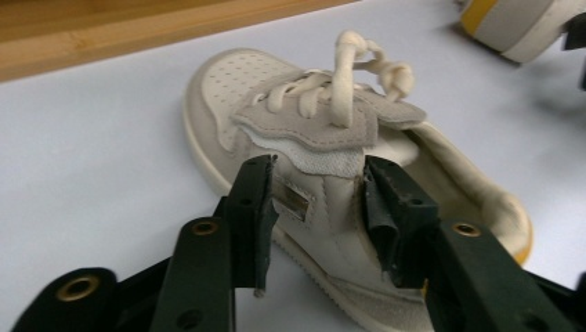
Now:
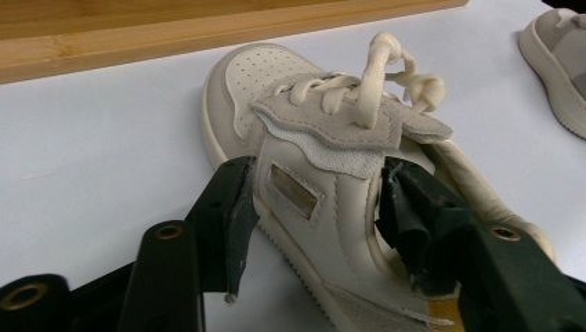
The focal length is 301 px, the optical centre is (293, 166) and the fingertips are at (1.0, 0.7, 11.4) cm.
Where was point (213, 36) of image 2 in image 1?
[210, 23]
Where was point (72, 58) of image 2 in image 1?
[87, 50]
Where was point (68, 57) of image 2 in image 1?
[83, 49]
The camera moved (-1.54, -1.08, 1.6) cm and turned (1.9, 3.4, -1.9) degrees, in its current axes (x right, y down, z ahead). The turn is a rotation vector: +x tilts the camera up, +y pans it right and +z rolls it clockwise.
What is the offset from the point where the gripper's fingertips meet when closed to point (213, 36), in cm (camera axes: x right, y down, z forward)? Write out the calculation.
Match in image 1: (210, 23)
Lens distortion: small
Without the rotation = (210, 23) rotated by (-1.9, -3.4, 1.9) degrees = (197, 30)
Shift in x = 197 - 213 = -16 px
Pixels from centre = 197 - 293 = -96 px
Depth = (focal length * move right - pixels from centre * move ahead) / shift = (301 * (-1.54) - (-96) * 1.6) / (-16) = (-463.54 - (-153.6)) / (-16) = -309.94 / (-16) = 19.4 cm
Right of the camera = (x - centre x) * depth / focal length = (213 - 293) * 19.4 / 301 = -5.2 cm
Down from the camera = (y - centre y) * depth / focal length = (36 - 166) * 19.4 / 301 = -8.4 cm
From the fingertips = (right, down, depth) - fingertips = (-5.2, -8.4, 19.4) - (1.0, 0.7, 11.4) = (-6.2, -9.1, 8.0) cm
Would closing now pinch that exact spot? no
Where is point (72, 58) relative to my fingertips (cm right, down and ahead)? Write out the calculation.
Match in image 1: (87, 50)
Lens distortion: small
Without the rotation = (87, 50) rotated by (-1.9, -3.4, 1.9) degrees = (67, 49)
Shift in y = 49 - 58 = -9 px, too small to triangulate
Depth: about 15.7 cm
Right of the camera = (x - centre x) * depth / focal length = (72 - 293) * 15.7 / 301 = -11.5 cm
Down from the camera = (y - centre y) * depth / focal length = (58 - 166) * 15.7 / 301 = -5.6 cm
From the fingertips = (right, down, depth) - fingertips = (-11.5, -5.6, 15.7) - (1.0, 0.7, 11.4) = (-12.5, -6.3, 4.3) cm
Would closing now pinch that exact spot? no
